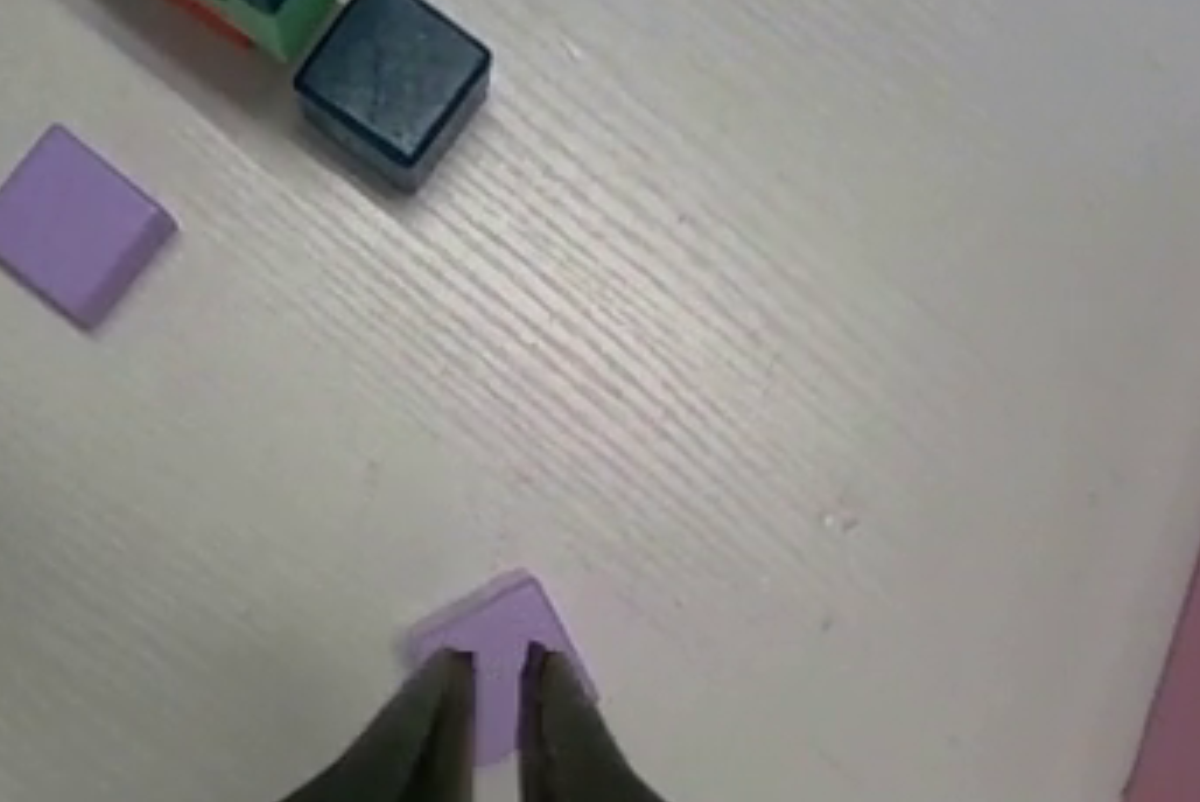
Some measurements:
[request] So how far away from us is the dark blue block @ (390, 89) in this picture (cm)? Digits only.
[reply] 27.5
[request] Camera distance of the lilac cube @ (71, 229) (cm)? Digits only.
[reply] 28.5
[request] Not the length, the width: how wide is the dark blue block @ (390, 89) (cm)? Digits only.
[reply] 3.3
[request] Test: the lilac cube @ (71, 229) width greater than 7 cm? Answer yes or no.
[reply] no
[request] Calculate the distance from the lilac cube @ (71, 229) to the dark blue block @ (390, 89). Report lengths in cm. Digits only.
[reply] 7.3
